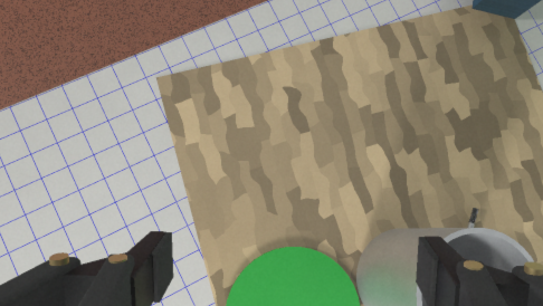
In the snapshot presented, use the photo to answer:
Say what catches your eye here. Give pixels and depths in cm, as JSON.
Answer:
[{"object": "bolt", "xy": [473, 218], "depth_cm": 37.4}, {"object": "coaster", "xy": [293, 288], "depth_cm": 35.4}]

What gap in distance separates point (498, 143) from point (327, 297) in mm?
194

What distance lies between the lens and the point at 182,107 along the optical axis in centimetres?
37.0

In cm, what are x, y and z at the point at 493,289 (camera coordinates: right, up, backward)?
(5.0, -3.1, -10.6)

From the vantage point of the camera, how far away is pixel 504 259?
287 mm

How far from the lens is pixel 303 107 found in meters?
0.381

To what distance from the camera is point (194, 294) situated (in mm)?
350

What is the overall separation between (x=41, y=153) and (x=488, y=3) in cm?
38.3

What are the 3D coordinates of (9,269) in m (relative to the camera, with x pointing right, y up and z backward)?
(-0.183, -0.081, -0.339)

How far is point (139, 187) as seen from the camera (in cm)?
35.8

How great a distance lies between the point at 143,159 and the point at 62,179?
0.194 feet

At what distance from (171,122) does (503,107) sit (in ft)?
0.918

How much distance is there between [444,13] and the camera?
0.409 meters

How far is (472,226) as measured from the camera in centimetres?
37.3

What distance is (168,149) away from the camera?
365mm
